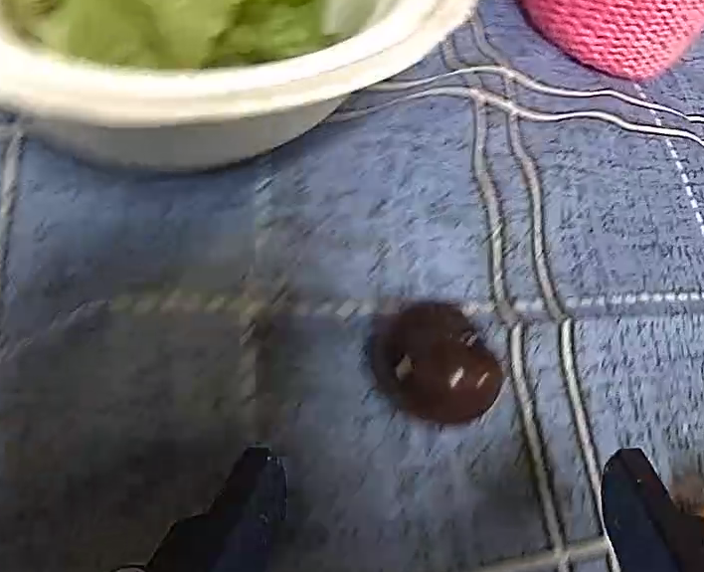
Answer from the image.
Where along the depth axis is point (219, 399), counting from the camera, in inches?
5.1 in
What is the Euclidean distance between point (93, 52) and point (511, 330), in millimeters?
121 mm
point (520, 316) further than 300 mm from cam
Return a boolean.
false
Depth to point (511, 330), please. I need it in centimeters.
15.4 cm
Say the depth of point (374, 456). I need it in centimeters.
13.2 cm
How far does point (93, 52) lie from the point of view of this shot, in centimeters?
11.5 cm
